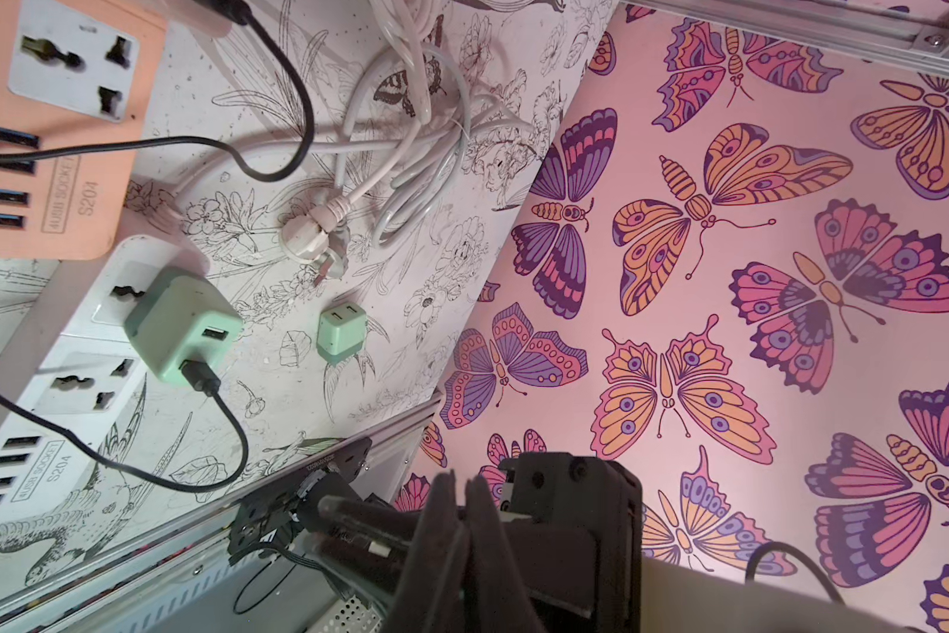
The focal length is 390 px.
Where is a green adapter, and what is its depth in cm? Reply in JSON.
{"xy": [182, 323], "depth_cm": 19.0}
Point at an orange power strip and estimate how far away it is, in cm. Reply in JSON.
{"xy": [56, 50], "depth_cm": 14.4}
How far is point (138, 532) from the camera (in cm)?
31.6
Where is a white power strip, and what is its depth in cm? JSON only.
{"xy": [6, 470], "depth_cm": 19.2}
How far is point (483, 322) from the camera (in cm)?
73.4
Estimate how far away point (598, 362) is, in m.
0.639
